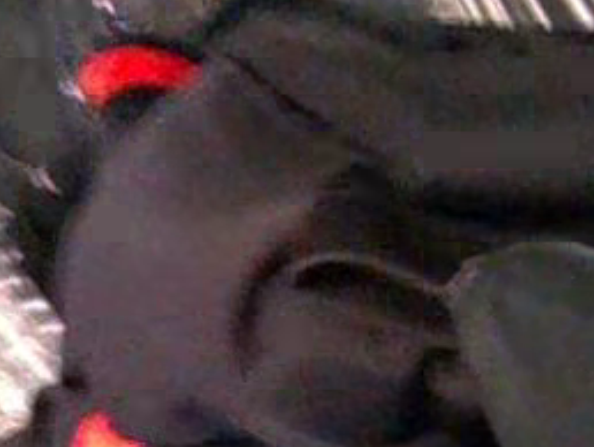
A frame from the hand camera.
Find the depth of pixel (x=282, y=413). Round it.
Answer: Close to 13 cm.
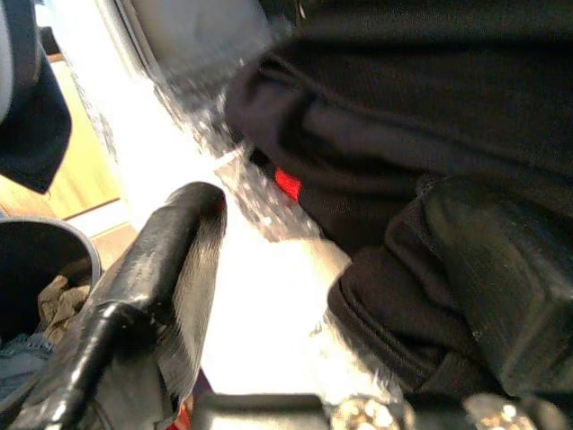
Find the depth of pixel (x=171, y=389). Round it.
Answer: Close to 7 cm.
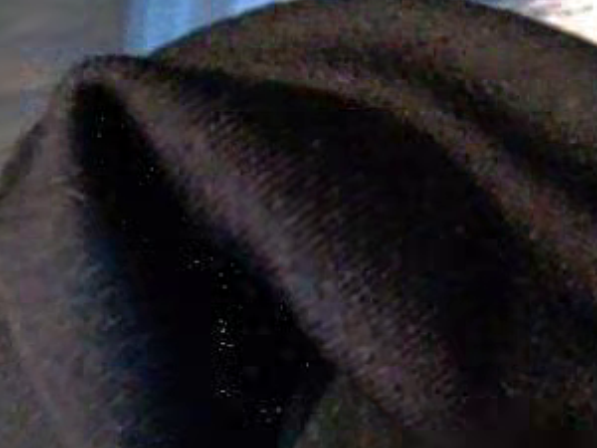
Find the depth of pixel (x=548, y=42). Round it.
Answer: Close to 6 cm.
